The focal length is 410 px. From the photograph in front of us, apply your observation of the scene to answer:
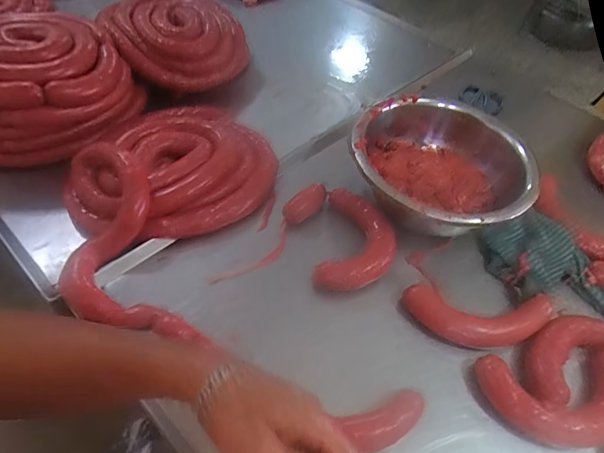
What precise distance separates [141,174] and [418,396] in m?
0.468

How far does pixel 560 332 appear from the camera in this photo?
537 mm

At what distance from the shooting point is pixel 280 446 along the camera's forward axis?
273 mm

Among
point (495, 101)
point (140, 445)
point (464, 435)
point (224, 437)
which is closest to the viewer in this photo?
point (224, 437)

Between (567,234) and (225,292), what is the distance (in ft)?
1.700

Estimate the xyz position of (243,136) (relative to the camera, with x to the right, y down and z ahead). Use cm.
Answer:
(-10.6, -16.3, 73.6)

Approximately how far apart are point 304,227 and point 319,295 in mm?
120

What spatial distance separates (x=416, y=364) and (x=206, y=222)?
359 millimetres

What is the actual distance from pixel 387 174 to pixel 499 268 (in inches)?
8.78

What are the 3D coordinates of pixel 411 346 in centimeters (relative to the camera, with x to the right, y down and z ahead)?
(14.5, 15.9, 53.7)

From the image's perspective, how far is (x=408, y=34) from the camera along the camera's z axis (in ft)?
3.772

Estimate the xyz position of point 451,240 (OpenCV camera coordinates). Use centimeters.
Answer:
(23.6, 2.2, 64.7)

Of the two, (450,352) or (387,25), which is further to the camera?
(387,25)

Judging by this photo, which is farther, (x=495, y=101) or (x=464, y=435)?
(x=495, y=101)

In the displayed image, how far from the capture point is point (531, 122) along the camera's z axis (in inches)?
43.30

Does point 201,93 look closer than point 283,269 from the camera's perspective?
No

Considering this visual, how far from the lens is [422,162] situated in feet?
2.231

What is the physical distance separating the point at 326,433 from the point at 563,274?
522 millimetres

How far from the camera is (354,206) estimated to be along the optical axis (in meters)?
0.640

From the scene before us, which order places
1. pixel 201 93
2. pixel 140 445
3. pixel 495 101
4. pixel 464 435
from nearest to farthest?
pixel 464 435 → pixel 201 93 → pixel 495 101 → pixel 140 445

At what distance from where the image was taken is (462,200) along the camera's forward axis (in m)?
0.660

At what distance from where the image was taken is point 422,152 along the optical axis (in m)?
0.699

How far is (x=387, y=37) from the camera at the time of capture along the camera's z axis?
1170 millimetres
